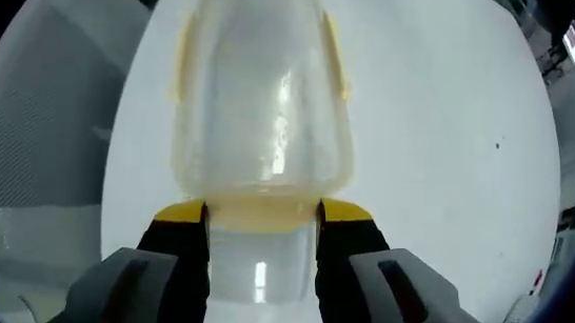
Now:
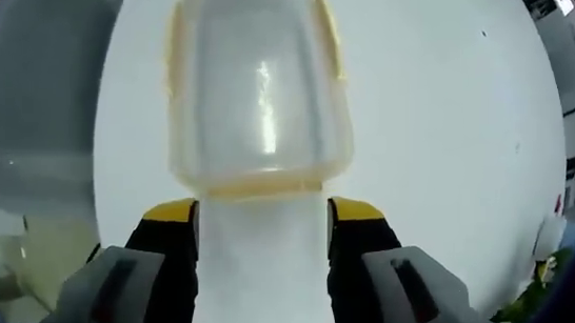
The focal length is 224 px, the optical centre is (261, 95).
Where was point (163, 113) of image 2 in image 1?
hidden
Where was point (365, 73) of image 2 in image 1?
hidden
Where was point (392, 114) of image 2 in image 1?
hidden
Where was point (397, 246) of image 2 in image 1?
on the gripper
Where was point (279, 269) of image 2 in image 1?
out of view
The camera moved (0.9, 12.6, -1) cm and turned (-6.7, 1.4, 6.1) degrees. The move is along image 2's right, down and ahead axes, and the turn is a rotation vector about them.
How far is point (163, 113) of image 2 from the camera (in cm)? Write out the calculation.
In image 1: hidden, so can't triangulate
Depth ≈ 20.7 cm
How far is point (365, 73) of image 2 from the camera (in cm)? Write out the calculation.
In image 1: hidden, so can't triangulate
Depth ≈ 21.4 cm
